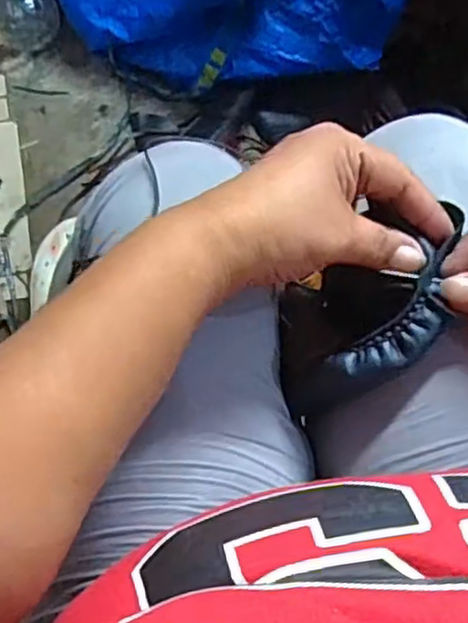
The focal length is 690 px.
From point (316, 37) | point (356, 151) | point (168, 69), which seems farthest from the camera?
point (168, 69)

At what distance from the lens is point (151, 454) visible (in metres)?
0.337

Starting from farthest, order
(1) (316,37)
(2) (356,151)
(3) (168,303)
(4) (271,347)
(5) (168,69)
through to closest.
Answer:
(5) (168,69) → (1) (316,37) → (4) (271,347) → (2) (356,151) → (3) (168,303)

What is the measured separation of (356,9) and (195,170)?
0.429 m

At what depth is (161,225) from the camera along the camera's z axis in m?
0.296

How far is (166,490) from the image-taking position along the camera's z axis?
338 mm

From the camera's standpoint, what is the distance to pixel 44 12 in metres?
0.866

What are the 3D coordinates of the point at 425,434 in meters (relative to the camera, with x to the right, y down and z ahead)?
(0.101, 0.065, 0.363)

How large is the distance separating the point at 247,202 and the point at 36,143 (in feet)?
2.104

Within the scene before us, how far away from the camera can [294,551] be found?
241 mm

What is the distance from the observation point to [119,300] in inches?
10.84

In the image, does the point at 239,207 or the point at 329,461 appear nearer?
the point at 239,207

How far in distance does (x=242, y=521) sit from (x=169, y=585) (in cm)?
3.8

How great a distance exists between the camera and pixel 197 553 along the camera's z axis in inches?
10.22

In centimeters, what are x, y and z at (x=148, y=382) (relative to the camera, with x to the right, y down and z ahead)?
(-3.7, 3.1, 29.4)

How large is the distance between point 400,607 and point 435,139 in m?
0.296

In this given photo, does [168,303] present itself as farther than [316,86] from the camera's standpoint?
No

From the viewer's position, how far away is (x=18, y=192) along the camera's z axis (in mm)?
856

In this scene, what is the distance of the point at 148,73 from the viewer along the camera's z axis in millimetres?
872

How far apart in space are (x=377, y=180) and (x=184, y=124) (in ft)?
1.829

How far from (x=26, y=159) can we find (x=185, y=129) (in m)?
0.204

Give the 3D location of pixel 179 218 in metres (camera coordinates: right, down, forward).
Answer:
(-0.024, -0.039, 0.301)

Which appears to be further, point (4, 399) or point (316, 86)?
point (316, 86)
